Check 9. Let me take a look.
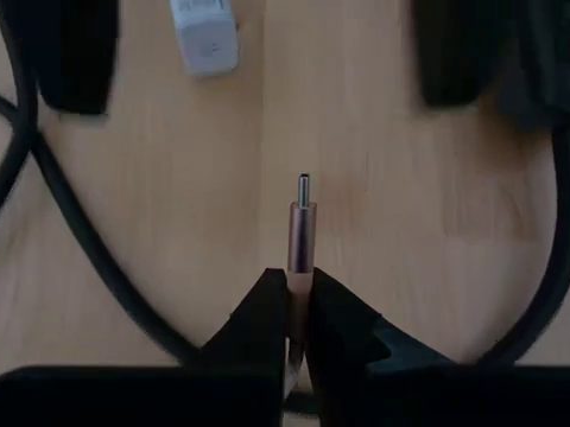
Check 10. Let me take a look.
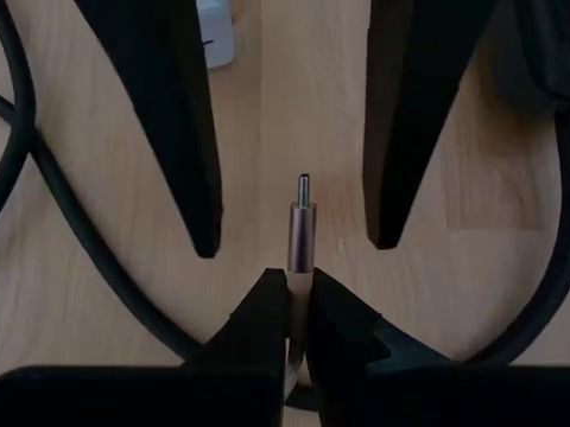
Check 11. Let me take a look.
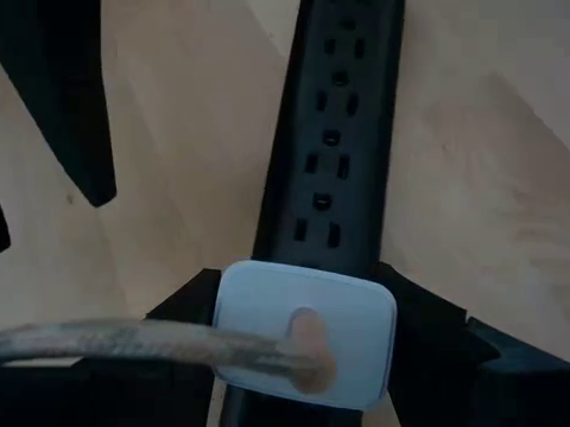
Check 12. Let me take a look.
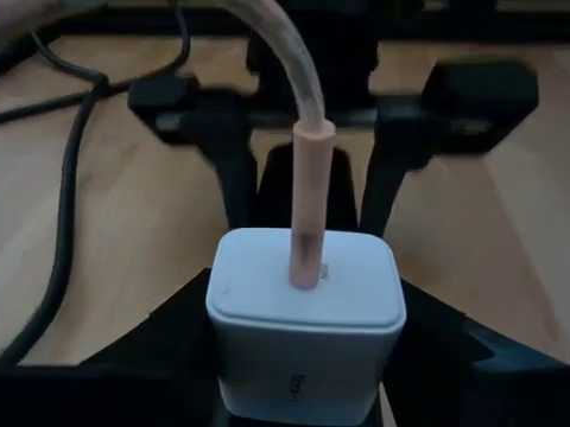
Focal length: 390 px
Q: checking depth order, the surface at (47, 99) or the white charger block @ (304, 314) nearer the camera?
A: The white charger block @ (304, 314) is closer to the camera.
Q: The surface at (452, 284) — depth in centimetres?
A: About 22.9cm from the camera.
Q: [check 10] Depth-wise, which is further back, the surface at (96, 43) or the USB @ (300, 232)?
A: Probably the surface at (96, 43).
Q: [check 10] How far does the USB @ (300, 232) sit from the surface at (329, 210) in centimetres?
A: It's about 9.7cm.
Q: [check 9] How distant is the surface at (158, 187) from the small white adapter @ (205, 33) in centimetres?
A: roughly 7.8cm
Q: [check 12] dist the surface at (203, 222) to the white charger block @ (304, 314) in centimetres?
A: Estimated: 19.0cm.
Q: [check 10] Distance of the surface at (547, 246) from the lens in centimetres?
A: Its depth is about 19.3cm.
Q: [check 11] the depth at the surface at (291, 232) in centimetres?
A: That's 14.5cm.
